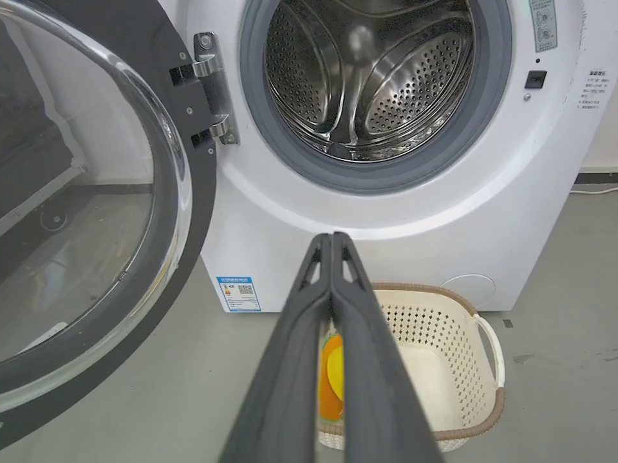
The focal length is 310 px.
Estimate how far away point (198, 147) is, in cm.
38.2
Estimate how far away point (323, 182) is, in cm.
48.9
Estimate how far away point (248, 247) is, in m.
0.55
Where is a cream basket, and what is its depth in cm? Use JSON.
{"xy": [435, 322], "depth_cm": 57.4}
